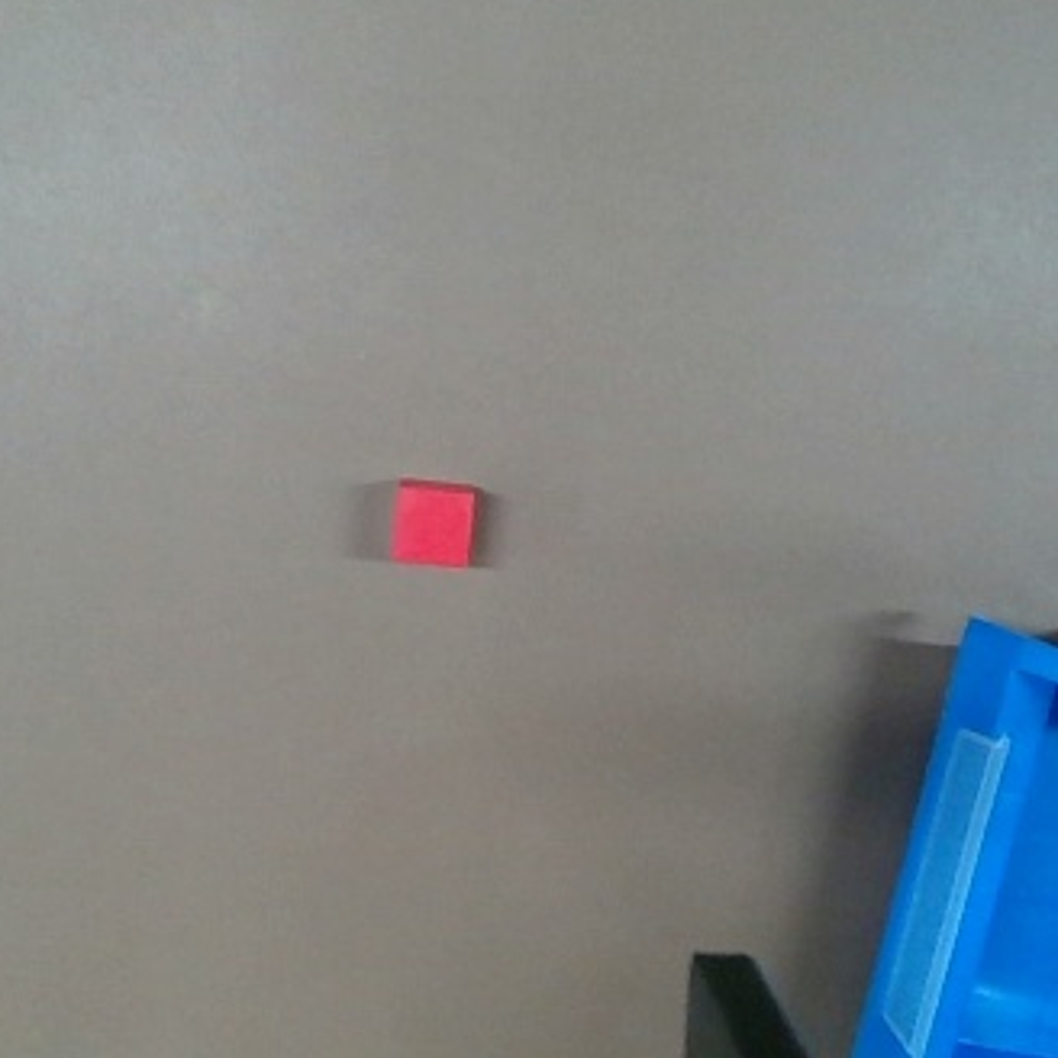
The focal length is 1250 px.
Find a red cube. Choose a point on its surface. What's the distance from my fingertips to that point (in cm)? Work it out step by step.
Where the fingertips would meet: pixel (321, 1031), depth ≈ 16.4 cm
Red cube: pixel (437, 511), depth ≈ 56.7 cm
Ahead = object depth − fingertip depth = 56.7 − 16.4 = 40.3 cm
Right of the fingertips ≈ 2.7 cm
Down from the fingertips ≈ -8.4 cm
Distance = √(ahead² + right² + down²) = √(40.3² + 2.7² + (-8.4)²) = 41.3 cm
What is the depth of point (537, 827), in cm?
61.3
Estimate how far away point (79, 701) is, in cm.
61.1
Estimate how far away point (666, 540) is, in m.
0.587
